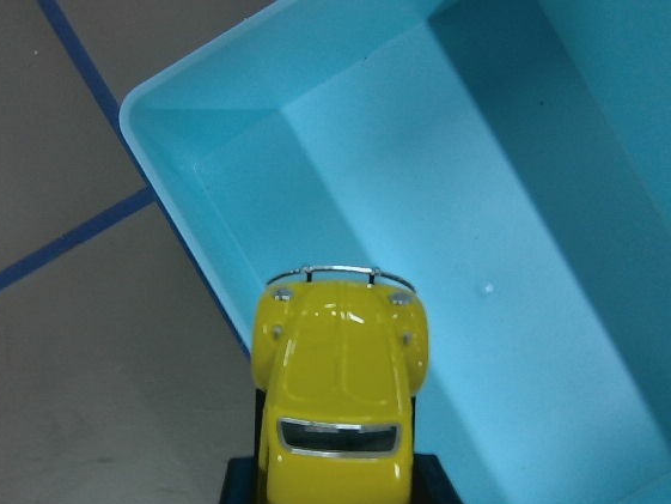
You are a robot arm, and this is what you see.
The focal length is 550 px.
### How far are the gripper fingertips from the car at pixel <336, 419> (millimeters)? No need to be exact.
36 millimetres

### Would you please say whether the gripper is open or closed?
The gripper appears to be closed around an object.

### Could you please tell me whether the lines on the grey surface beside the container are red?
No, the lines on the grey surface are blue rather than red.

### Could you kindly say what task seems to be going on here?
Moving a toy car into or out of a blue bin

